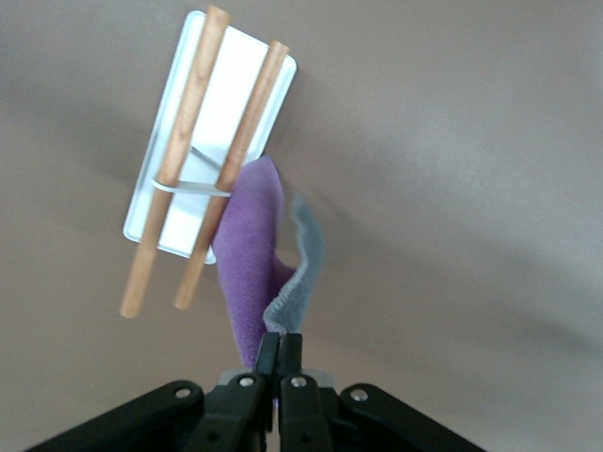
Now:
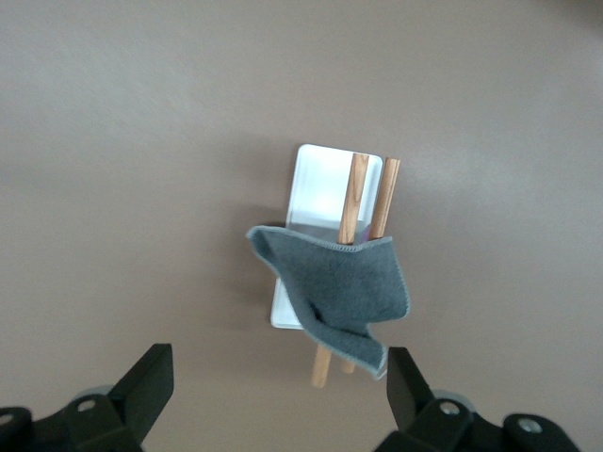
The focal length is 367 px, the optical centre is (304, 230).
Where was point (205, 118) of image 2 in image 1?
out of view
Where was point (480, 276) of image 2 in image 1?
[388, 245]
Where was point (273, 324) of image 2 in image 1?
[124, 232]
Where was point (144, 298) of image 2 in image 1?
out of view
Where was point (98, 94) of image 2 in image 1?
out of view
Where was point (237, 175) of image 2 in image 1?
[99, 26]
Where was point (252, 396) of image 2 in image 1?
[91, 311]
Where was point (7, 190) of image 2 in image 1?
out of view
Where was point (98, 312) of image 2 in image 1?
out of view
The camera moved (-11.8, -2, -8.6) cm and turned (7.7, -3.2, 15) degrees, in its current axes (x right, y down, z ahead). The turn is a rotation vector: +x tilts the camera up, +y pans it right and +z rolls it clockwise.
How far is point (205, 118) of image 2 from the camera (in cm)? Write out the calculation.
Same point in image 1: out of view, so can't triangulate
Depth ≈ 41.1 cm
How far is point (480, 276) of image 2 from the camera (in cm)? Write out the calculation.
Same point in image 1: (388, 245)
Lens distortion: small
With the camera's turn undone = (388, 245) rotated by (-7.7, 3.2, -15) degrees = (418, 269)
Disparity in x = 418 − 480 = -62 px
Pixels from centre = 418 − 304 = 114 px
Depth = (focal length × move right − pixels from centre × move ahead) ÷ disparity = (367 × (-11.8) − 114 × (-8.6)) ÷ (-62) = (-4330.6 − (-980.4)) ÷ (-62) = -3350.2 ÷ (-62) = 54.0 cm
